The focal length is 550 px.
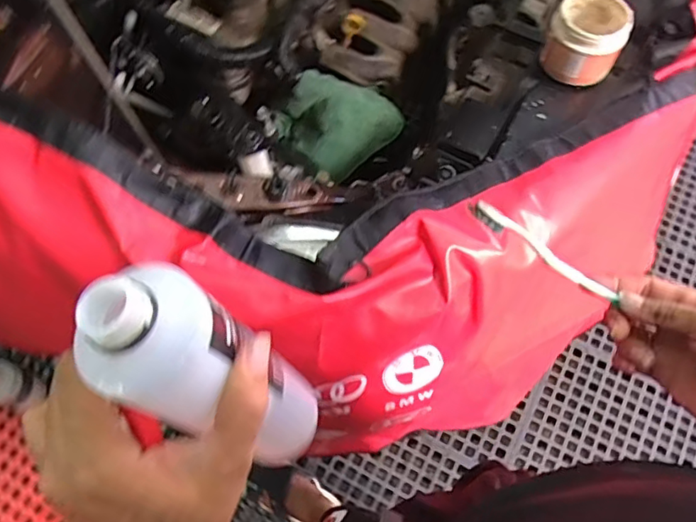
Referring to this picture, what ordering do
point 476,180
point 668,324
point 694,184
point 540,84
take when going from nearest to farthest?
point 668,324, point 476,180, point 540,84, point 694,184

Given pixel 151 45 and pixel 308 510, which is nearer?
pixel 151 45

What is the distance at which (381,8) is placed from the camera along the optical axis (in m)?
0.910

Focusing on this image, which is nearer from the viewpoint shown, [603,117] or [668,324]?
[668,324]

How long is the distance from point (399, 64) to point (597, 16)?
31.3cm

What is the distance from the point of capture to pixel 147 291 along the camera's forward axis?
9.39 inches

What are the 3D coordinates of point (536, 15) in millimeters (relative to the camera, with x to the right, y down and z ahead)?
(302, -393, 890)

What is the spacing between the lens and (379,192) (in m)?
0.728

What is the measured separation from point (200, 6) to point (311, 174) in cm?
30.1

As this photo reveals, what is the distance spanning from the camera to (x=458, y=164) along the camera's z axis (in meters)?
0.788

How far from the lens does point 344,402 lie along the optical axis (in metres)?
0.706

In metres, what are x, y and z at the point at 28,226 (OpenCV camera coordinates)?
(-0.334, -0.036, 0.579)

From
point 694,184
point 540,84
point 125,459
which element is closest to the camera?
point 125,459

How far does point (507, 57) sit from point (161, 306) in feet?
2.619

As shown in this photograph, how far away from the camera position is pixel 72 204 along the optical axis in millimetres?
564

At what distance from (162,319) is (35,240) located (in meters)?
0.434

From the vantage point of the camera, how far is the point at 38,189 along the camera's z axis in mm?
567

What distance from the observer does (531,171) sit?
69.2 cm

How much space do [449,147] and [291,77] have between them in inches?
9.59

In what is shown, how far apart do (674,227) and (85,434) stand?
5.524ft

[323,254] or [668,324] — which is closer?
[668,324]

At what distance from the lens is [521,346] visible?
787 mm

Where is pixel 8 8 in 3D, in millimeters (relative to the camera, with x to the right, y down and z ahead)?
(-420, -311, 684)
